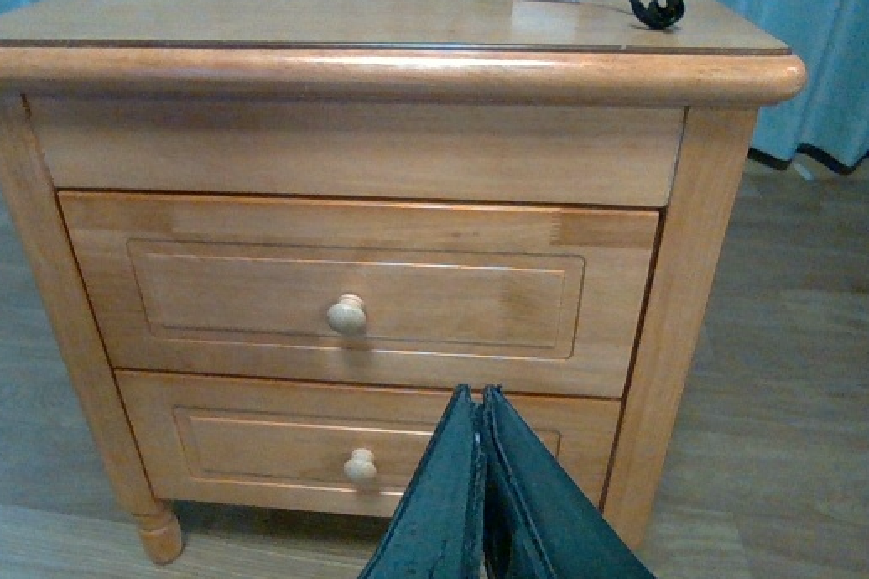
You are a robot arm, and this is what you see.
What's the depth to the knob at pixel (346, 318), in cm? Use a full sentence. Along the camera's viewing axis, the knob at pixel (346, 318) is 42.6 centimetres out.
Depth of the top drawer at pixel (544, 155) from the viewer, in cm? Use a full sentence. In this image, the depth of the top drawer at pixel (544, 155) is roughly 37.6 centimetres.
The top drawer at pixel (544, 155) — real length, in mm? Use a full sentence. Based on the photo, the length of the top drawer at pixel (544, 155) is estimated at 375 millimetres.
